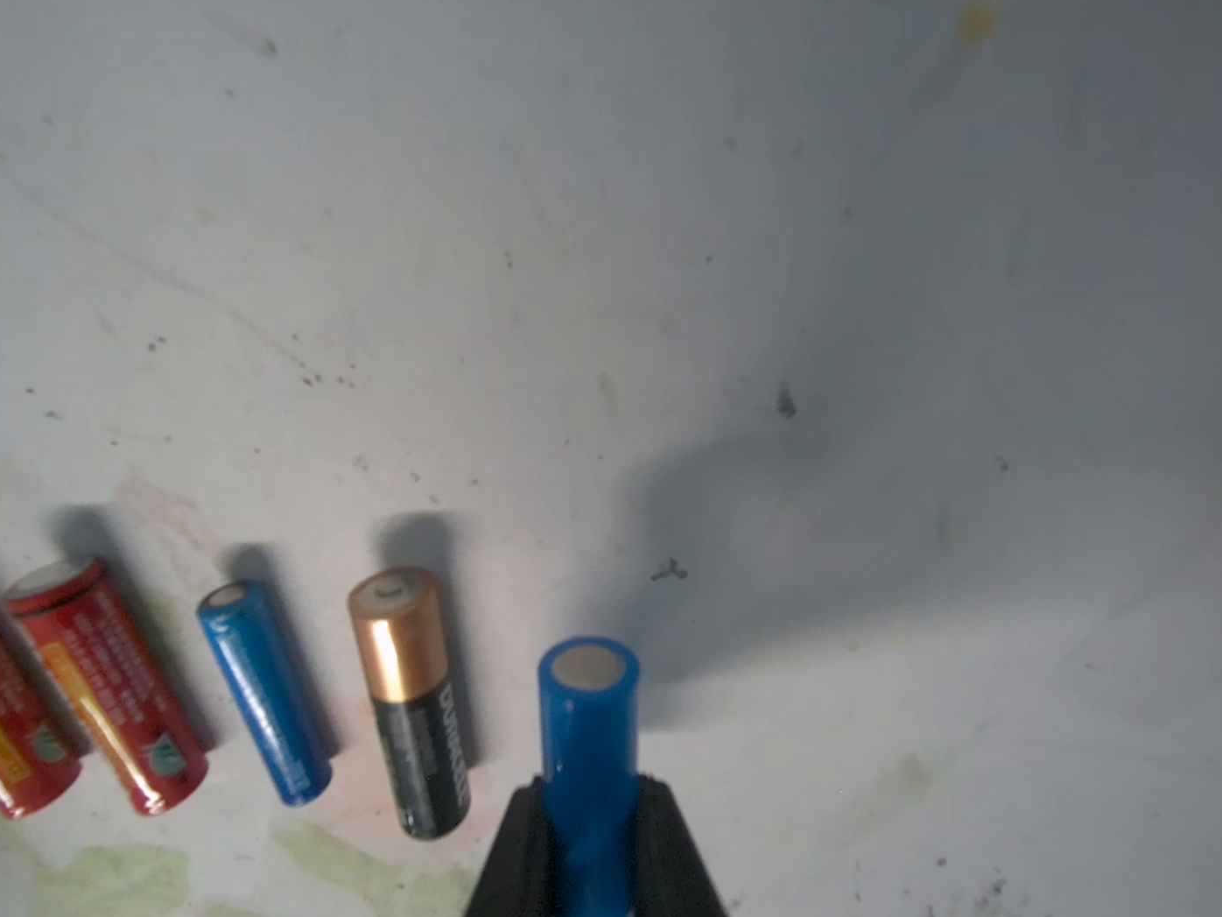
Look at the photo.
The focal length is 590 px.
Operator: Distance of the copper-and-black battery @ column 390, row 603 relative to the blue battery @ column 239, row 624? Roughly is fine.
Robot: 1 inch
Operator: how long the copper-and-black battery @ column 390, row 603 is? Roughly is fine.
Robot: 2 inches
